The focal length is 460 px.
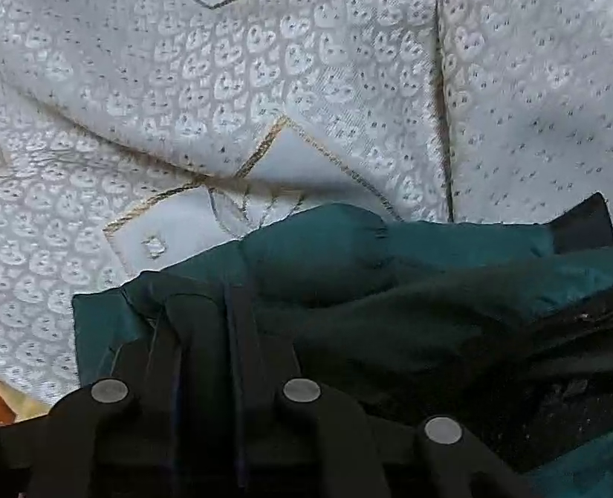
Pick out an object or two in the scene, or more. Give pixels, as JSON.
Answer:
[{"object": "teal jacket", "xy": [433, 282]}]

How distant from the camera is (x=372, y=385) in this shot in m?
0.127

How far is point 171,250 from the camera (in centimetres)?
19.1

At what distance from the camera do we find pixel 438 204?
0.631ft

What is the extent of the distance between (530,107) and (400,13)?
68 millimetres

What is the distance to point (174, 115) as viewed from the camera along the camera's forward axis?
17.1cm

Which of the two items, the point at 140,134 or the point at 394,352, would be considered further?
the point at 140,134

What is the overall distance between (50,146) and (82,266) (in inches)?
2.92

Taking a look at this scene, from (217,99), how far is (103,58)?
0.186 feet

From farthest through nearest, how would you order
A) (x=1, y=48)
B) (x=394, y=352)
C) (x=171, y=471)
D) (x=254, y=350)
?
(x=1, y=48)
(x=394, y=352)
(x=254, y=350)
(x=171, y=471)

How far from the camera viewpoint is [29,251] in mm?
176

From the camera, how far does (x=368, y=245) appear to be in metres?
0.156

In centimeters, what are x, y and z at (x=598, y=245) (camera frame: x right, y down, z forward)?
(12.7, 0.3, 16.9)

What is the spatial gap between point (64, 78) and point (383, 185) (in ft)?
0.458

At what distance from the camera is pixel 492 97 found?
0.167 meters

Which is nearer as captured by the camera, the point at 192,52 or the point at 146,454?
the point at 146,454

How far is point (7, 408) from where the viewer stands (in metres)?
0.170

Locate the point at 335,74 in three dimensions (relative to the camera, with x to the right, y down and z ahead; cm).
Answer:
(1.3, -6.7, 17.0)
